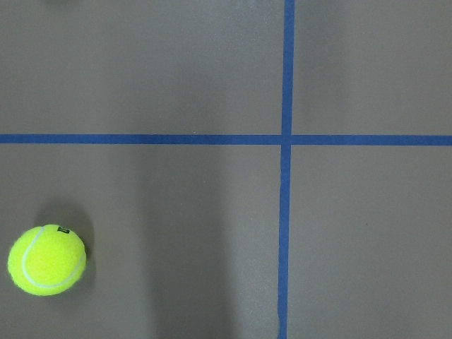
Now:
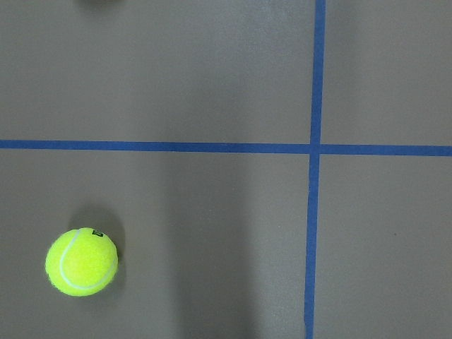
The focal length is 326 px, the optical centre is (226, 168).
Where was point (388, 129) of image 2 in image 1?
[358, 119]
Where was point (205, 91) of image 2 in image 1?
[174, 81]
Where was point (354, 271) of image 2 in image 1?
[326, 262]
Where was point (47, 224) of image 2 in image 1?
[11, 222]
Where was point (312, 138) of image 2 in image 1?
[283, 129]
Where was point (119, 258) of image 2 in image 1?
[88, 255]
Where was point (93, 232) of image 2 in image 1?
[58, 229]
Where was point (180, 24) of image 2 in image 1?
[147, 12]
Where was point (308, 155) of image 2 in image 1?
[279, 146]
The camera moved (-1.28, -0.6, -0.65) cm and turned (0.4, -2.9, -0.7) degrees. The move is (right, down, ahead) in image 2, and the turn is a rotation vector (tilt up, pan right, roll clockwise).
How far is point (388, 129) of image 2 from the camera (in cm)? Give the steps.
In image 1: (358, 119)
Lens distortion: small
With the camera's turn undone = (358, 119) rotated by (-0.4, 2.9, 0.7) degrees = (378, 122)
Parallax in x = 378 - 388 = -10 px
Pixels from centre = 378 - 226 = 152 px
Depth = (focal length * move right - pixels from centre * move ahead) / parallax = (326 * (-1.28) - 152 * (-0.65)) / (-10) = (-417.28 - (-98.8)) / (-10) = -318.48 / (-10) = 31.8 cm
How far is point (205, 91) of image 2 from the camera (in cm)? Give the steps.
In image 1: (174, 81)
Lens distortion: small
With the camera's turn undone = (174, 81) rotated by (-0.4, 2.9, 0.7) degrees = (192, 83)
Parallax in x = 192 - 205 = -13 px
Pixels from centre = 192 - 226 = -34 px
Depth = (focal length * move right - pixels from centre * move ahead) / parallax = (326 * (-1.28) - (-34) * (-0.65)) / (-13) = (-417.28 - 22.1) / (-13) = -439.38 / (-13) = 33.8 cm
